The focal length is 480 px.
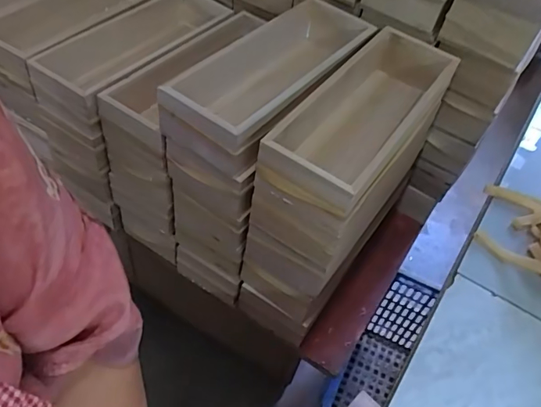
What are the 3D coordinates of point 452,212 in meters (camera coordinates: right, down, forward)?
(0.545, 0.027, 1.425)

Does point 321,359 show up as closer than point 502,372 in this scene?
No

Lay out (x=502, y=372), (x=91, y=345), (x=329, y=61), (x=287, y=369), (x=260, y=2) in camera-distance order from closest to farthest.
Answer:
(x=91, y=345), (x=502, y=372), (x=329, y=61), (x=260, y=2), (x=287, y=369)

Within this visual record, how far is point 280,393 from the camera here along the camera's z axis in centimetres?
102.4

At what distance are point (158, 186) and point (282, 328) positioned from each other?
24.5 cm

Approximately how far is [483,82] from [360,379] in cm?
73.2

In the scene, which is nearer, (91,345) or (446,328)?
(91,345)

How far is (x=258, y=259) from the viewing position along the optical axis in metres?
0.57

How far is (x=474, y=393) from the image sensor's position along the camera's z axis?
38.8 cm

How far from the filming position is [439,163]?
28.19 inches

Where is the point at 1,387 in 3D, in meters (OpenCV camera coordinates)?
(-0.098, 0.067, 0.172)

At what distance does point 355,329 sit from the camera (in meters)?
0.67

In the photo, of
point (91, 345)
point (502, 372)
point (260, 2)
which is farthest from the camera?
point (260, 2)

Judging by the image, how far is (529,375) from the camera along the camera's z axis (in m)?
0.40

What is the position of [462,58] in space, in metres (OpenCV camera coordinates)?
(0.240, -0.181, 0.594)

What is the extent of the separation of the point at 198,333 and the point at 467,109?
69.8cm

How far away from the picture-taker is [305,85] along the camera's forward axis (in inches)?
19.54

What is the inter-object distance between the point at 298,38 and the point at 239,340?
655 millimetres

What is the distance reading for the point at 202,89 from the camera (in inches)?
20.79

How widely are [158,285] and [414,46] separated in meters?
0.62

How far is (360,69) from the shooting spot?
1.841ft

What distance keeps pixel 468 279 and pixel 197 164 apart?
0.30 metres

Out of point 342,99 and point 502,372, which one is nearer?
point 502,372
